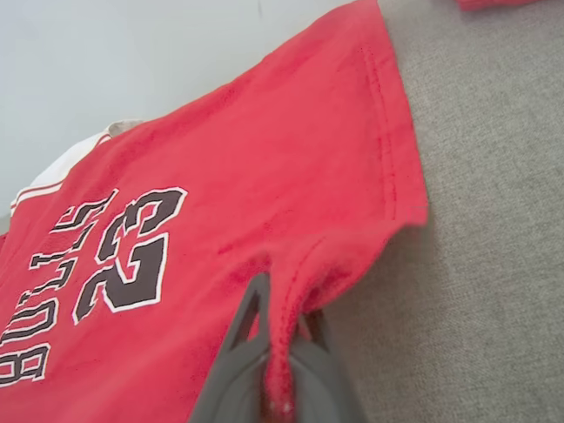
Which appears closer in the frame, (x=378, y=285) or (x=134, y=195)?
(x=378, y=285)

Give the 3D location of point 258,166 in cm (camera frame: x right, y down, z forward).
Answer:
(-1.3, -2.4, 23.8)

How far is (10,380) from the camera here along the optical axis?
0.24 meters

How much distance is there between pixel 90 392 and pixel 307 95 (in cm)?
19.5

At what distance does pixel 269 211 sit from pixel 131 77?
455mm

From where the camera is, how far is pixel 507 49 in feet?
0.69

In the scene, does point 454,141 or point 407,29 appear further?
point 407,29

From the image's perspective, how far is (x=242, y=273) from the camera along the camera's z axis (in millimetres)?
182

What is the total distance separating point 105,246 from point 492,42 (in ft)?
0.81

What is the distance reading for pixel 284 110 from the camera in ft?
0.85

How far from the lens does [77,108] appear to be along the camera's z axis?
618 millimetres

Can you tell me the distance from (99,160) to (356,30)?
0.23 meters

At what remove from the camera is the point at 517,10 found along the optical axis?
0.23m

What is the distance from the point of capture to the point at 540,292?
0.14 metres

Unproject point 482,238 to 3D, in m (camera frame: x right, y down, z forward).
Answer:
(0.075, 0.010, 0.158)

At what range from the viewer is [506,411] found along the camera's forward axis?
0.12 meters

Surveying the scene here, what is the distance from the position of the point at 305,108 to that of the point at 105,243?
14.9cm

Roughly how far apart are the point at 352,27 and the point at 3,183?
0.69 metres

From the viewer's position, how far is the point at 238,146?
264 millimetres

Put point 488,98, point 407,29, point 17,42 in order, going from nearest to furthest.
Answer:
point 488,98
point 407,29
point 17,42

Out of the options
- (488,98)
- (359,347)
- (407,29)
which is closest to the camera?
(359,347)

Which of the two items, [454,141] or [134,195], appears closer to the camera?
[454,141]

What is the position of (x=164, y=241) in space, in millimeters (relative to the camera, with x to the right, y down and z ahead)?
(-64, 16, 236)
